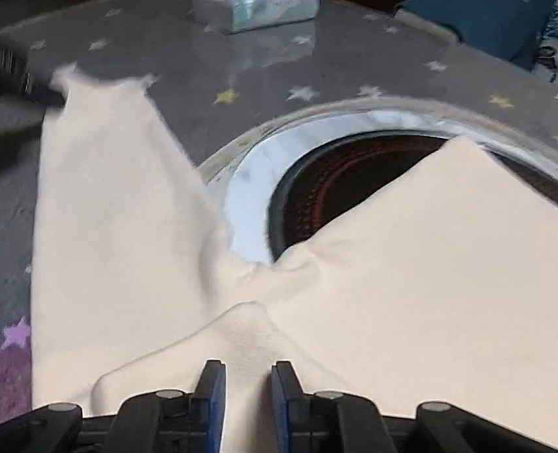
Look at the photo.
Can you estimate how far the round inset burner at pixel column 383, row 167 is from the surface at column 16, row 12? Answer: roughly 376.0 centimetres
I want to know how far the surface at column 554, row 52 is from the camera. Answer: roughly 136.4 centimetres
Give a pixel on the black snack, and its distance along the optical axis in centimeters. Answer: black snack not visible
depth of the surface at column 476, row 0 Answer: roughly 135.8 centimetres
